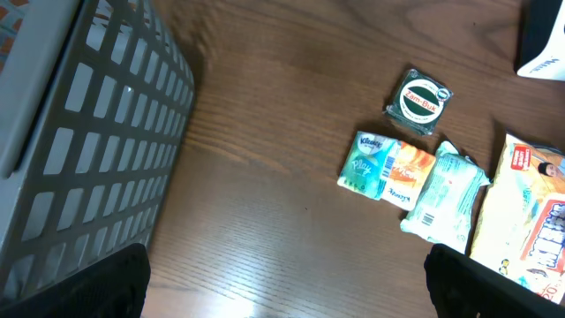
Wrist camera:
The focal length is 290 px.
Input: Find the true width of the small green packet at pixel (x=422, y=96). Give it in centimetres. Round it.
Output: I'd estimate 6 cm.
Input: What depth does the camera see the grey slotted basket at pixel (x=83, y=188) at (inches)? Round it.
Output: I'd estimate 7 in.
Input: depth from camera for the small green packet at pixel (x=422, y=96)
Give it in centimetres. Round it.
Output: 36 cm or so.
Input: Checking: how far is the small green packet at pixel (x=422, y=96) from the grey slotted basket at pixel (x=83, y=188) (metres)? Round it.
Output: approx 0.36 m
